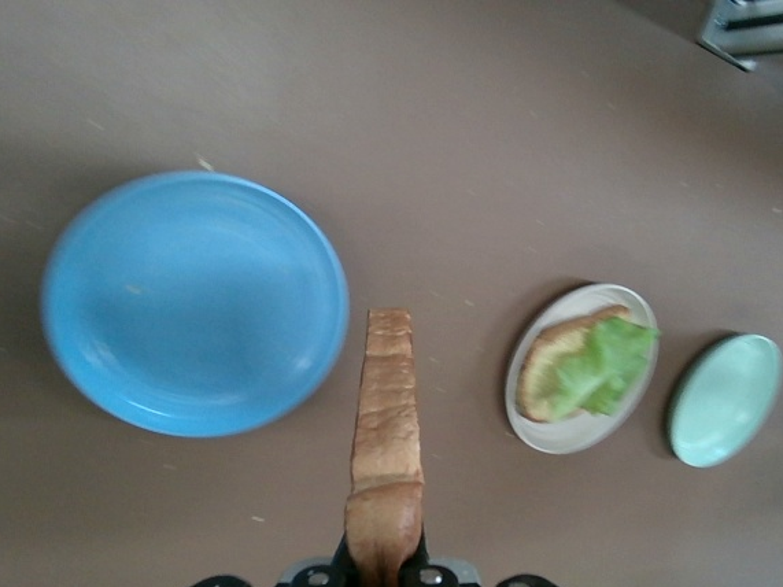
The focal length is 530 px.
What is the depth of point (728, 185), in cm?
59.8
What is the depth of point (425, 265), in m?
0.470
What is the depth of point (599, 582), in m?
0.789
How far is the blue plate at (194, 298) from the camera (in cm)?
39.3
